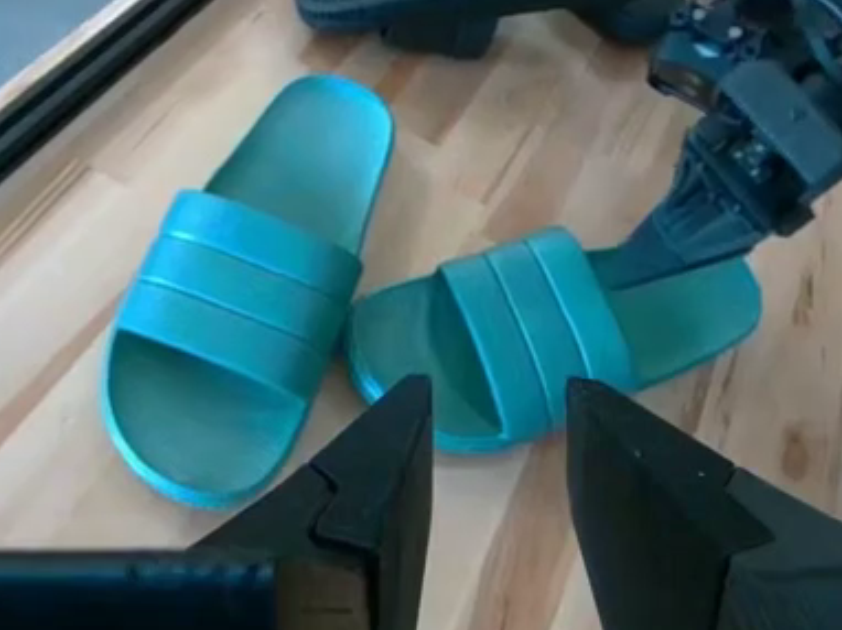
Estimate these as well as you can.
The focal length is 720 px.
[request] A hand sweeping in sideways from the left side of the frame would come level with which one first, the strap seen at (541,324) or the sage-green slide seen at (236,300)?
[reply] the sage-green slide
[request] A vertical line sweeps across the photo from left to right. Which does it reach last, the strap seen at (541,324) or the sage-green slide seen at (236,300)?
[reply] the strap
